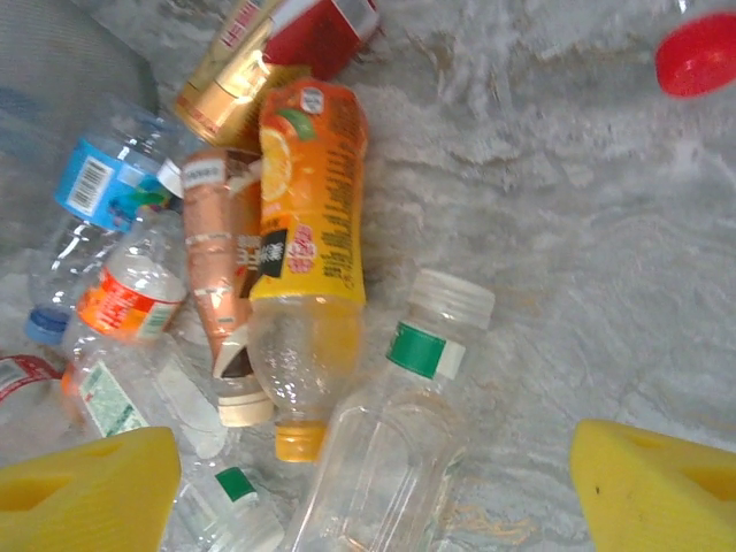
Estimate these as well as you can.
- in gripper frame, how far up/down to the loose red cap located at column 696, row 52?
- Go 0.077 m up.
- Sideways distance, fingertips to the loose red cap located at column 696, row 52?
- Probably 0.132 m to the right.
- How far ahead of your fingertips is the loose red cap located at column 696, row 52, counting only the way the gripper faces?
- About 0.132 m, forward only.
